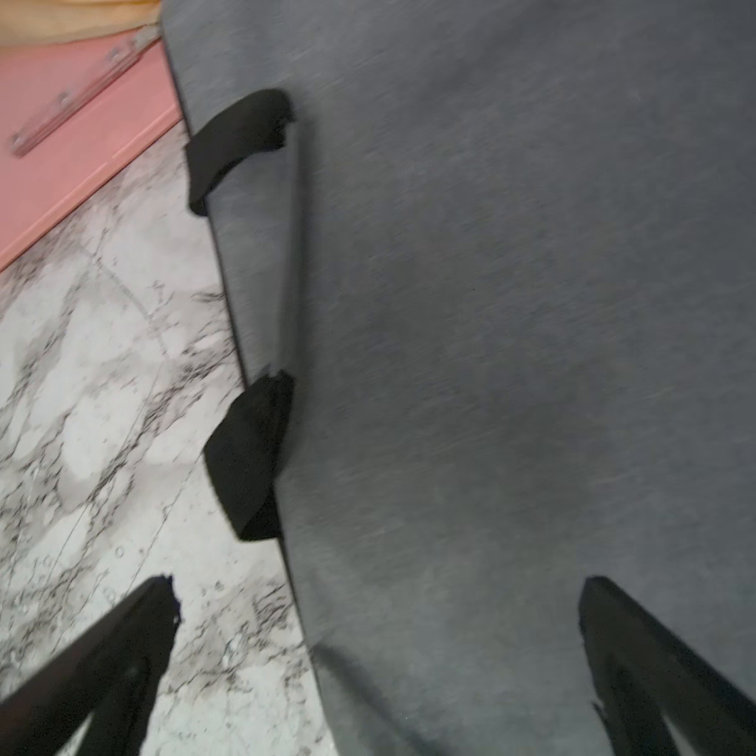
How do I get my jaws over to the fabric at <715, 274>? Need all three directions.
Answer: 109 mm to the right, 53 mm up, 78 mm forward
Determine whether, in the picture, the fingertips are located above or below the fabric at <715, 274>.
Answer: below
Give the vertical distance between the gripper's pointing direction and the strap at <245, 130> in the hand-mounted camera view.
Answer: 94 mm up
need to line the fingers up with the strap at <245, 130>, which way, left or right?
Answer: left
